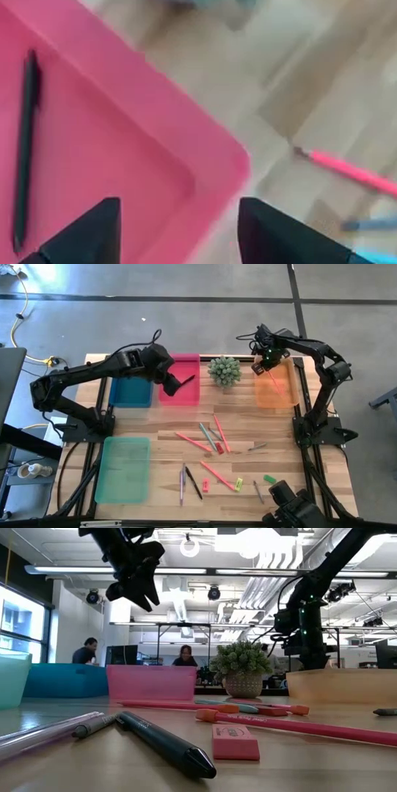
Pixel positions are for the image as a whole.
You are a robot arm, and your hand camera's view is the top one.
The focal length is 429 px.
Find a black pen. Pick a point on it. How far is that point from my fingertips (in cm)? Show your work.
Where the fingertips would meet: pixel (187, 219), depth ≈ 11.0 cm
Black pen: pixel (24, 147), depth ≈ 29.7 cm
Ahead = object depth - fingertip depth = 29.7 - 11.0 = 18.7 cm
Right of the fingertips ≈ -9.6 cm
Down from the fingertips ≈ -1.8 cm
Total distance = √(ahead² + right² + down²) = √(18.7² + (-9.6)² + (-1.8)²) = 21.1 cm
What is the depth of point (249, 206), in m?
0.101
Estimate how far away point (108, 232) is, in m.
0.083
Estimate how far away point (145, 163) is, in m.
0.320
